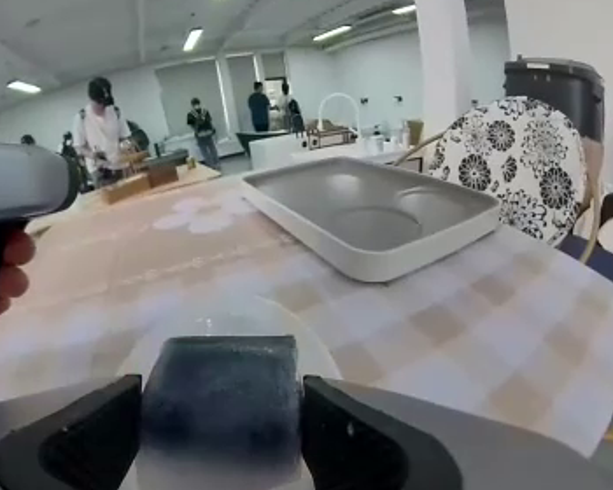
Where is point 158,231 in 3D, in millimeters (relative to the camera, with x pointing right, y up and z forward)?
(-208, 20, 335)

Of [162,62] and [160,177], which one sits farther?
[162,62]

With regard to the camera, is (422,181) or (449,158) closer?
(422,181)

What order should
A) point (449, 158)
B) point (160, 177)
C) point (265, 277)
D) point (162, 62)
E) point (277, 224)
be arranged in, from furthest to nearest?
point (162, 62)
point (160, 177)
point (449, 158)
point (277, 224)
point (265, 277)

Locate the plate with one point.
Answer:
(258, 326)

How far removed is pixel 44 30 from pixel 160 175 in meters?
3.091

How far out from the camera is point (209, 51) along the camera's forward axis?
4898mm

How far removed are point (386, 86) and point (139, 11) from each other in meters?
5.207

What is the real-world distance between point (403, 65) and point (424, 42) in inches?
186.07

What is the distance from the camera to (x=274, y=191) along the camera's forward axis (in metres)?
0.406

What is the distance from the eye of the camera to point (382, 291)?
22.2cm

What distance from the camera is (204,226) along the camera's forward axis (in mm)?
341

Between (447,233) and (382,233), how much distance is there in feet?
0.202

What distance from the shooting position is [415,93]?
5250 millimetres

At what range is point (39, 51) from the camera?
198.2 cm

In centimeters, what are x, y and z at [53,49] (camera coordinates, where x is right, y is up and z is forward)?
(-338.1, 303.9, 216.4)

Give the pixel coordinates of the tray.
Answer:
(370, 217)

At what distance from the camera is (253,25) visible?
13.523ft

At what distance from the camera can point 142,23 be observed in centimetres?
250.9
